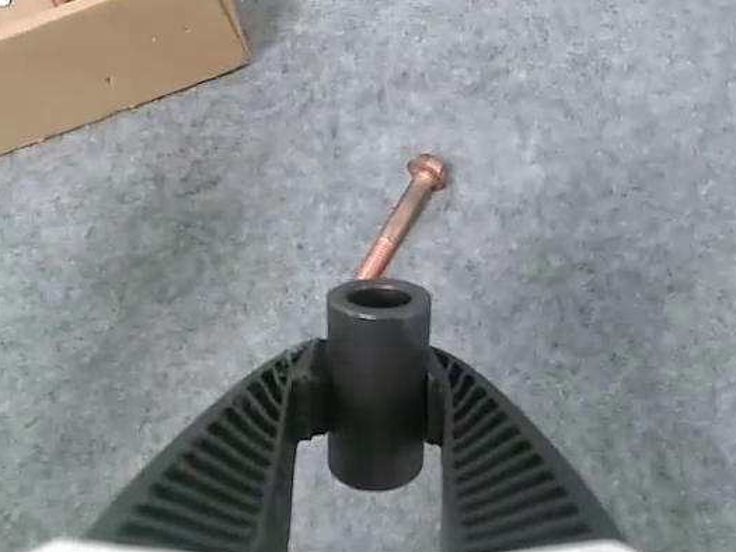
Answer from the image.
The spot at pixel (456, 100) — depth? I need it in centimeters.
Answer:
About 31.8 centimeters
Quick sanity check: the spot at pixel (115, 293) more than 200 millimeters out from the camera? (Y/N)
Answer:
Y
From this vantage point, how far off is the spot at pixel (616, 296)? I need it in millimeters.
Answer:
About 272 millimeters
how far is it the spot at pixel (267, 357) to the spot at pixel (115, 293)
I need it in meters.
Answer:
About 0.082 meters
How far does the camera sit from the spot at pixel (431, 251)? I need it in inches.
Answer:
About 11.5 inches
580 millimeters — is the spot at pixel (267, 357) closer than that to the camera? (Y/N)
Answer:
Y
